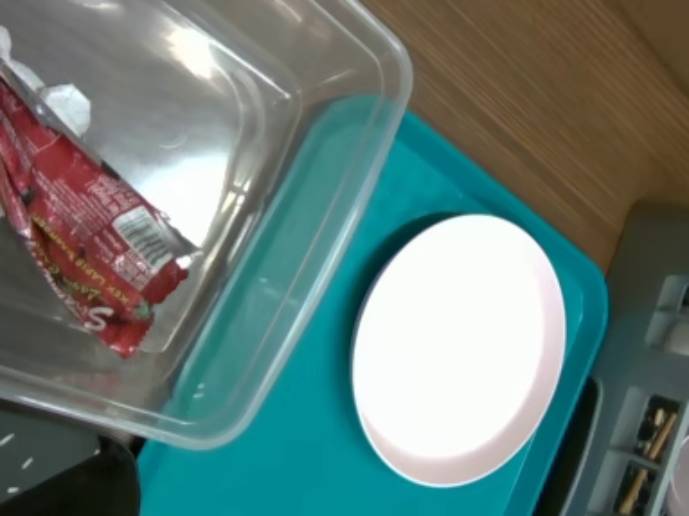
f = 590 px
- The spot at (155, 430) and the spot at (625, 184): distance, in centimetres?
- around 43.7 centimetres
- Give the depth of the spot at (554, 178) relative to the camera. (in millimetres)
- around 448 millimetres
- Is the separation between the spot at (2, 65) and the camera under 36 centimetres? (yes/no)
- yes
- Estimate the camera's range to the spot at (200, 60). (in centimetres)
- around 31.3 centimetres
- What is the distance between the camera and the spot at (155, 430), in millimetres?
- around 219 millimetres
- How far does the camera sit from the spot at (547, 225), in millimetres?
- around 424 millimetres
